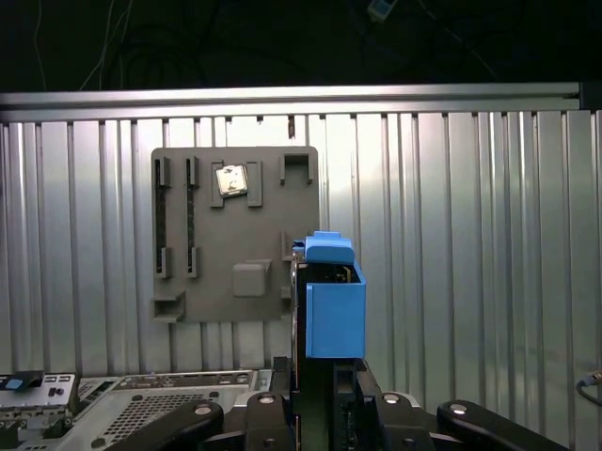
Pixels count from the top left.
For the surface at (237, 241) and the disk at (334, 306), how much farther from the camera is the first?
13.6 inches
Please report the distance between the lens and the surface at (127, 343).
18.5 inches
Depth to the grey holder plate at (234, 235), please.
18.2 inches
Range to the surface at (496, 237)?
19.1 inches
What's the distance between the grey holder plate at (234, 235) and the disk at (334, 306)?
14.0 inches
